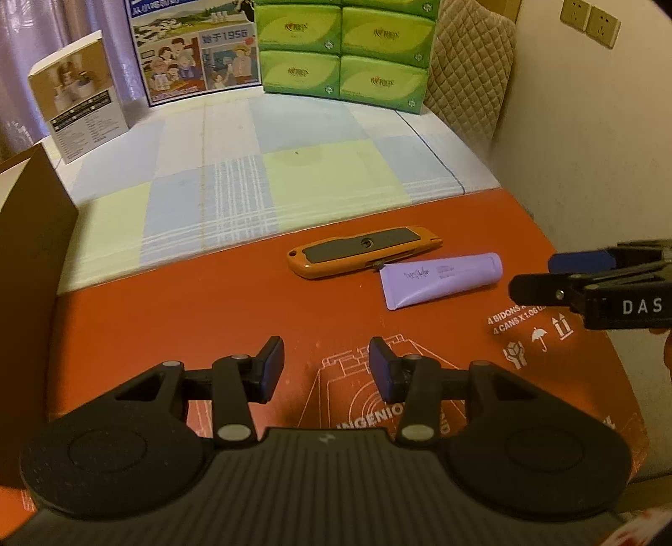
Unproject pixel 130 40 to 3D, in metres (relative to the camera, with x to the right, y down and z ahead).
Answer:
(-0.330, -0.378, 0.340)

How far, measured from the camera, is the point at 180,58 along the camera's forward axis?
0.403 m

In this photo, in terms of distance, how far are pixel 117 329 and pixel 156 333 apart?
0.044m

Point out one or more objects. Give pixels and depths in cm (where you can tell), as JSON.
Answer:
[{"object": "milk carton case", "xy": [193, 51], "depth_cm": 40.1}, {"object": "orange utility knife", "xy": [363, 257], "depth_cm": 27.1}, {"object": "brown cardboard box", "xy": [30, 261]}, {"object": "lilac tube", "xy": [441, 280], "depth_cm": 25.5}, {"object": "red cardboard sheet", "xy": [189, 319], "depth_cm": 24.7}, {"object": "small white box", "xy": [78, 114], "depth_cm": 33.0}]

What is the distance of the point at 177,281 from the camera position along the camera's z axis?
26.7cm

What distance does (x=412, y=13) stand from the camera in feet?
1.015

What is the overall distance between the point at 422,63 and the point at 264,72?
25.0 cm

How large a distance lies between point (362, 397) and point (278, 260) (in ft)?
0.467

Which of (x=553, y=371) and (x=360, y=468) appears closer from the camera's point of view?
(x=360, y=468)

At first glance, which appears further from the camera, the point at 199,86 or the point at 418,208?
the point at 199,86

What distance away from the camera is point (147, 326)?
240 millimetres

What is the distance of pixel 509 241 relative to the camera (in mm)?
309

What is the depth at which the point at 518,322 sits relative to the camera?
0.830 ft

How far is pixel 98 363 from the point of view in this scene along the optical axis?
0.705 ft

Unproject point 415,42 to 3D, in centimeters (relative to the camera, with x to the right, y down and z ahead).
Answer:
(12.2, -31.3, 34.5)

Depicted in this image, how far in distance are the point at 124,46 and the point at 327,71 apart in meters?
0.356

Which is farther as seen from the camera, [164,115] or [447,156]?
[164,115]

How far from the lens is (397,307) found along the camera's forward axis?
0.259 meters
